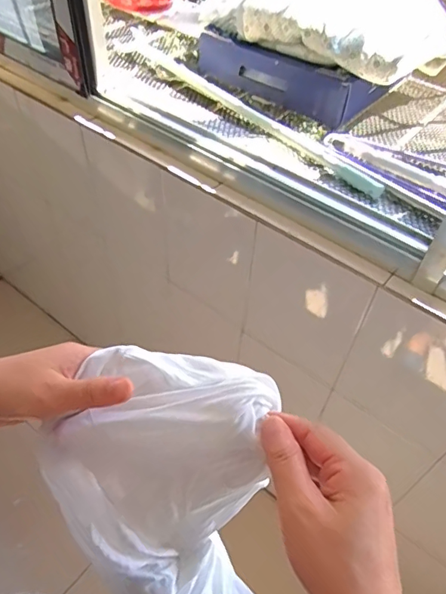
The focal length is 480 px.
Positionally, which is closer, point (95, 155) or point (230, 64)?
point (230, 64)

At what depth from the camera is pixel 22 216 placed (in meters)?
1.581

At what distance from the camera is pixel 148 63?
1.062 meters

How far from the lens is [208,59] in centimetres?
104.5

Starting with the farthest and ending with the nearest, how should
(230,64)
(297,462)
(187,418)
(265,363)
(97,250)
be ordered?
(97,250)
(230,64)
(265,363)
(187,418)
(297,462)

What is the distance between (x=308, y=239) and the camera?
0.684 m

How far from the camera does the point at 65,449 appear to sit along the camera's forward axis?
329mm

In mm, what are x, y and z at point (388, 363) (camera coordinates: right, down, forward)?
(527, 214, 1526)

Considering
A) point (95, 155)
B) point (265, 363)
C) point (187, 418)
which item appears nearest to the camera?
point (187, 418)

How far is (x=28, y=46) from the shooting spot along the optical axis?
863 mm

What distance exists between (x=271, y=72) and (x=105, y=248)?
0.979 m

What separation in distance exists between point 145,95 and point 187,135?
196 millimetres

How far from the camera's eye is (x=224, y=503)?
370mm

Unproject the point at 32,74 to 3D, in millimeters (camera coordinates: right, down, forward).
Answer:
(-365, -424, 917)

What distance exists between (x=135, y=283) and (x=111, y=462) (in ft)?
4.940

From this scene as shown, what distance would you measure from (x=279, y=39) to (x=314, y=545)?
93.8 centimetres

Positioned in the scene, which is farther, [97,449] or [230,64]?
[230,64]

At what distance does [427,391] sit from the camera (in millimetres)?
1431

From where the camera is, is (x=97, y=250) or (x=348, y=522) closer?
(x=348, y=522)

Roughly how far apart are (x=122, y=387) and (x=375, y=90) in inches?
35.55

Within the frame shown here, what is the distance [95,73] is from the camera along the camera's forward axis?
83.2 cm

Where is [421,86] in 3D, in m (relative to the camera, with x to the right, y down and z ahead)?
(0.430, -0.457, 1.069)

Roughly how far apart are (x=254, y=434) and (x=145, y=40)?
3.583 ft
